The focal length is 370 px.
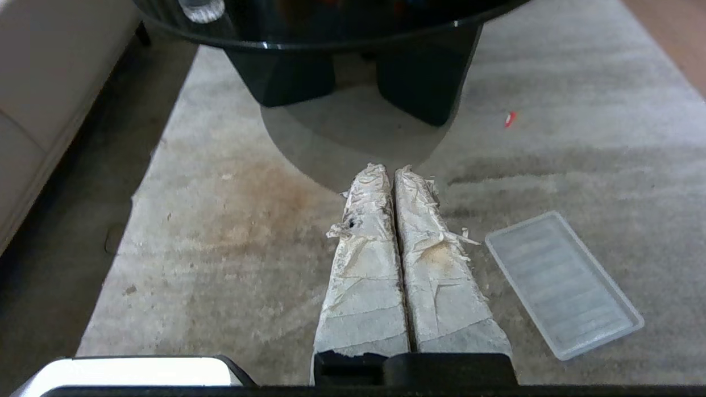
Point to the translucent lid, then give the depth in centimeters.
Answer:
(562,284), 72.6 centimeters

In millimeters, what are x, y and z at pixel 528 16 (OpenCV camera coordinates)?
(614, -639, 1279)

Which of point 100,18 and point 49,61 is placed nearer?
point 49,61

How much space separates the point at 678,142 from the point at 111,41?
5.117 ft

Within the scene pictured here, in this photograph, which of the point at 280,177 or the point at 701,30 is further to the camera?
the point at 701,30

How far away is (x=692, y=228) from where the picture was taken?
76.5 centimetres

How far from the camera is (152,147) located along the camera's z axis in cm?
109.0

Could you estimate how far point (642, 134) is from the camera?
3.043 feet

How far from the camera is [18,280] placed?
87.2cm

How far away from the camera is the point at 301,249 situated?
84.2 centimetres

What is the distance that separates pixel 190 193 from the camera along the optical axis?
971 millimetres

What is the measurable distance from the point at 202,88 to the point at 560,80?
112.0 cm

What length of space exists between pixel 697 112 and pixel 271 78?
114.4 centimetres

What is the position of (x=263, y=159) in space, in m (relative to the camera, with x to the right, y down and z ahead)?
(-0.246, -0.106, 1.014)

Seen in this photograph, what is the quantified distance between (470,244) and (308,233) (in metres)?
0.366

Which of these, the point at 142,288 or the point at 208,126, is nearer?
the point at 142,288

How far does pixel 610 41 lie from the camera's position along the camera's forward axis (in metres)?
1.157

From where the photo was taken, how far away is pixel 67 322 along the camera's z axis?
2.625ft
